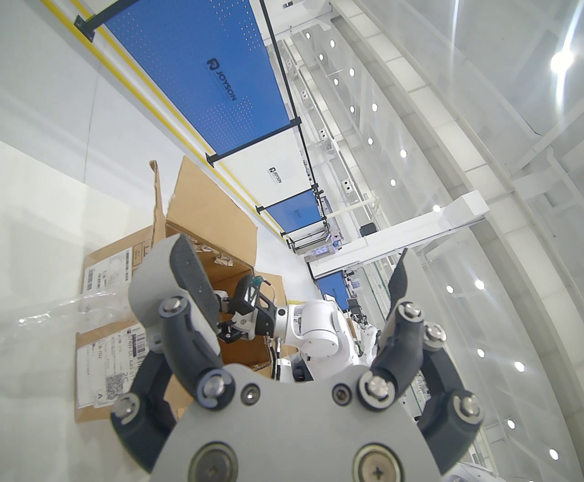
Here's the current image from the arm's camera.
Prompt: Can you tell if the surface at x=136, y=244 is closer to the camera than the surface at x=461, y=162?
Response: Yes.

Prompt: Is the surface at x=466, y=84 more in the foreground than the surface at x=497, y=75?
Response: No.

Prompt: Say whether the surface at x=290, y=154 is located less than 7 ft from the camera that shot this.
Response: No.

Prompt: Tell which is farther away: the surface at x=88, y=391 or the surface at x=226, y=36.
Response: The surface at x=226, y=36.

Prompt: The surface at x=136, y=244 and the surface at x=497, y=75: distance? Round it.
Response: 20 ft.

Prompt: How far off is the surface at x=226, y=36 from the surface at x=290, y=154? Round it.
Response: 5 ft.

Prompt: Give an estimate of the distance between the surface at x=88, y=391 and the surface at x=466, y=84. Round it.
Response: 22 ft.

